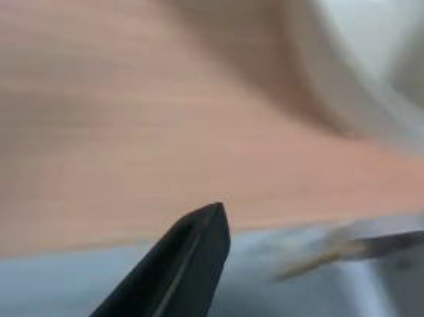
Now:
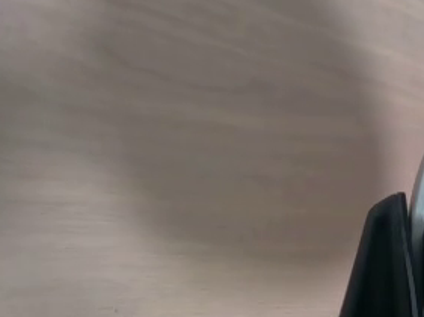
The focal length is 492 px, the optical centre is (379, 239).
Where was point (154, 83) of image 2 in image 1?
[203, 17]
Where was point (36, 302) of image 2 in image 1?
[158, 167]
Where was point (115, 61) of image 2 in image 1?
[174, 4]
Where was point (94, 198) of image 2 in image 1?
[180, 98]
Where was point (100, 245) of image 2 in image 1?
[190, 129]
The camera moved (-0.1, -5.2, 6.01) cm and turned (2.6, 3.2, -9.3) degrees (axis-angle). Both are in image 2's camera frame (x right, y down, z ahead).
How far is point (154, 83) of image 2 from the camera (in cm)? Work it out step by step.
Same point in image 1: (203, 17)
Lens distortion: small
With the camera's turn undone = (203, 17) rotated by (-2.6, -3.2, 9.3) degrees = (212, 12)
Disparity in y = 12 − 83 = -71 px
Pixels from centre = 12 − 239 = -227 px
Depth = (focal length × move down − pixels from centre × move ahead) ÷ disparity = (492 × (-5.2) − (-227) × 6.01) ÷ (-71) = (-2558.4 − (-1364.27)) ÷ (-71) = -1194.13 ÷ (-71) = 16.8 cm
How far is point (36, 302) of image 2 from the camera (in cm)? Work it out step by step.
Same point in image 1: (158, 167)
Lens distortion: too large to triangulate
Depth by eye ≈ 13.1 cm
